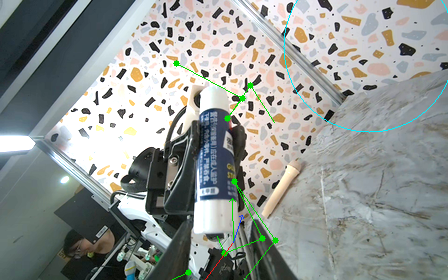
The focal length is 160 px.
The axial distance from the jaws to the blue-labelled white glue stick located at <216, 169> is 0.013 meters.
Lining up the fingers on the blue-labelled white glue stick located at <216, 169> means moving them 0.001 meters to the left and 0.030 meters up.
